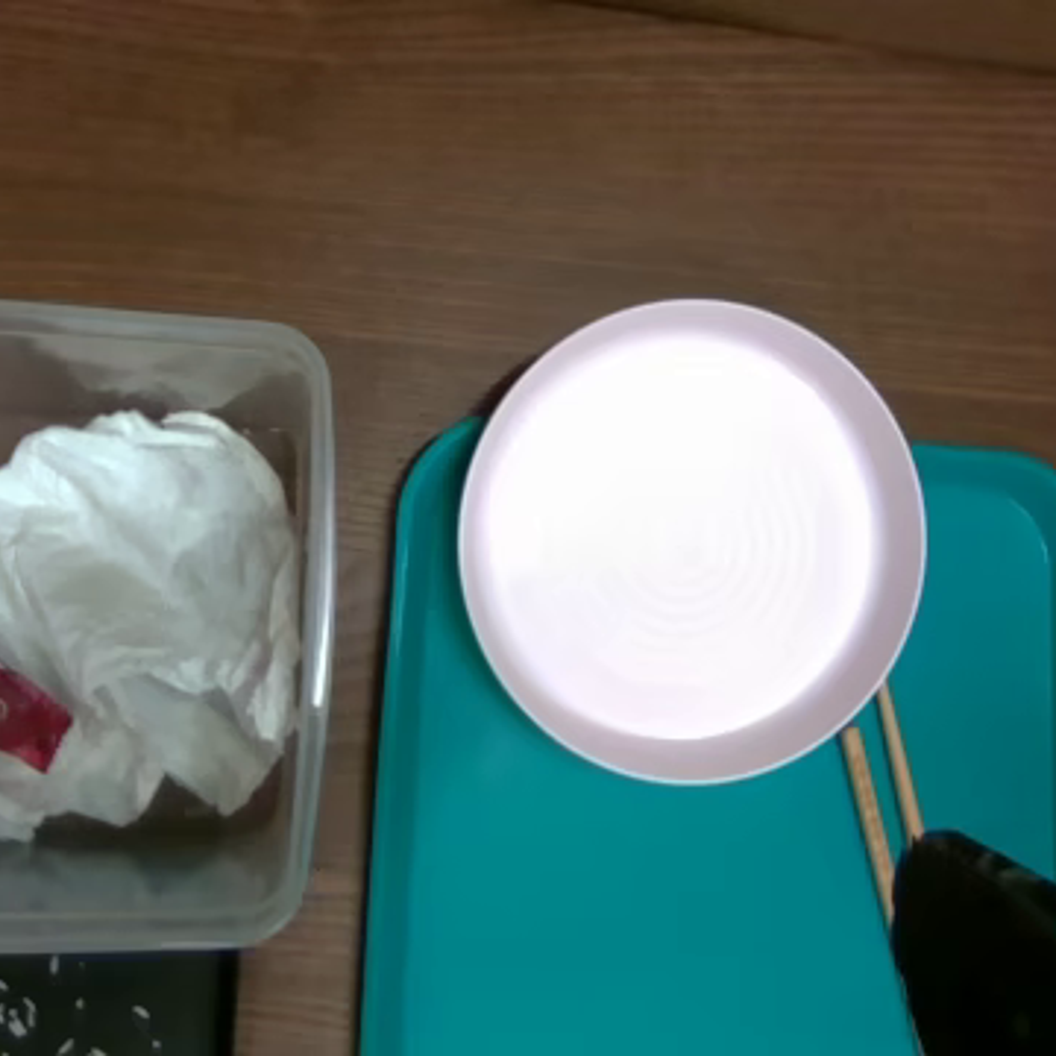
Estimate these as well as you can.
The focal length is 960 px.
Could you tell me whether the white bowl @ (x=693, y=511) would fit into a gap 0.1 metres wide?

No.

